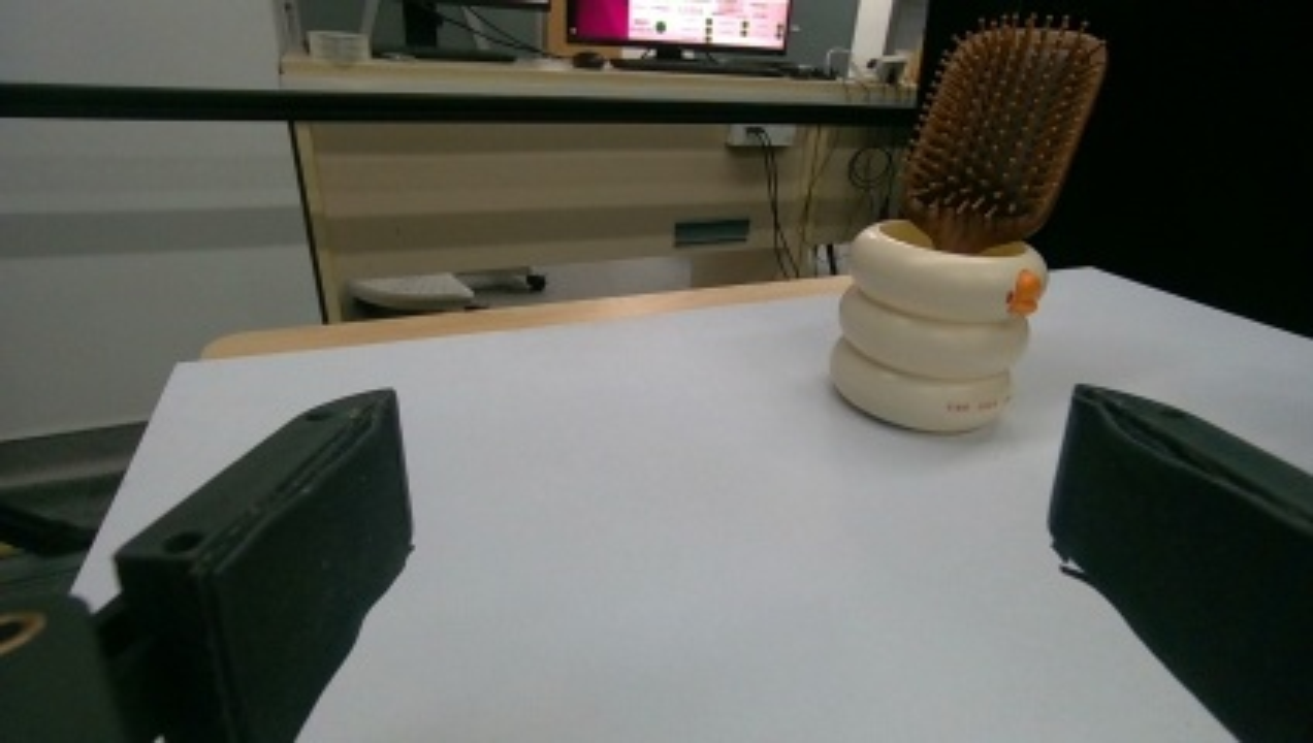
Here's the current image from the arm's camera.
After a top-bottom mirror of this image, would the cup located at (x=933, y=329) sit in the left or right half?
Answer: Right.
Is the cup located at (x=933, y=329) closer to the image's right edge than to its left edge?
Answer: Yes.
